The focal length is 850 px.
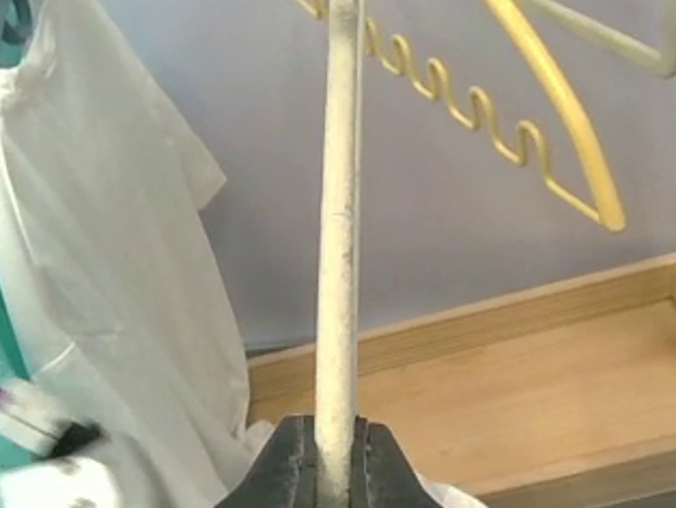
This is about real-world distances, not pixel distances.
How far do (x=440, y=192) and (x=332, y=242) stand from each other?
70.5 cm

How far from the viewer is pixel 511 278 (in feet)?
2.938

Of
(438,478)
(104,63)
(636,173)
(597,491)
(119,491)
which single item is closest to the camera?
(119,491)

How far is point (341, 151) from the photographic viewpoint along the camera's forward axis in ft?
0.536

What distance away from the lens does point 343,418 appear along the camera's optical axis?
4.96 inches

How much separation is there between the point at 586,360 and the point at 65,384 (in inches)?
21.55

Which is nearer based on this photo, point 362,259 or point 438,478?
point 438,478

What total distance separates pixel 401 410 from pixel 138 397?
0.410 metres

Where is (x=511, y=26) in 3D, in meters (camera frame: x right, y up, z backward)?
(0.079, 0.102, -0.394)

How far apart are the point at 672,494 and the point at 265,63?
0.514 metres

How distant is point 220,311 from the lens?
2.418ft

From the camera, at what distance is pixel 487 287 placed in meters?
0.908

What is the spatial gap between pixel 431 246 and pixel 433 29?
0.232 m

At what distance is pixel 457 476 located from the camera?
73.7 cm

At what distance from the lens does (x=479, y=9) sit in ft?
2.404

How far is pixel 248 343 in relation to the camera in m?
0.998

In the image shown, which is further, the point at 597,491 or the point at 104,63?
the point at 597,491

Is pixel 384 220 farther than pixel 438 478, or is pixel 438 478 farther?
pixel 384 220

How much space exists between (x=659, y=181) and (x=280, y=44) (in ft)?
1.234

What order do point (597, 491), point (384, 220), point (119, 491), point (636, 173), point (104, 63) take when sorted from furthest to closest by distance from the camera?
point (384, 220), point (636, 173), point (597, 491), point (104, 63), point (119, 491)

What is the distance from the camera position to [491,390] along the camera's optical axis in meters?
0.811

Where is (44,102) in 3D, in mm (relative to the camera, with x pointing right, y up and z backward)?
(-168, 86, -495)

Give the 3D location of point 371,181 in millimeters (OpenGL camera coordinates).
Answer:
(33, 70, -848)
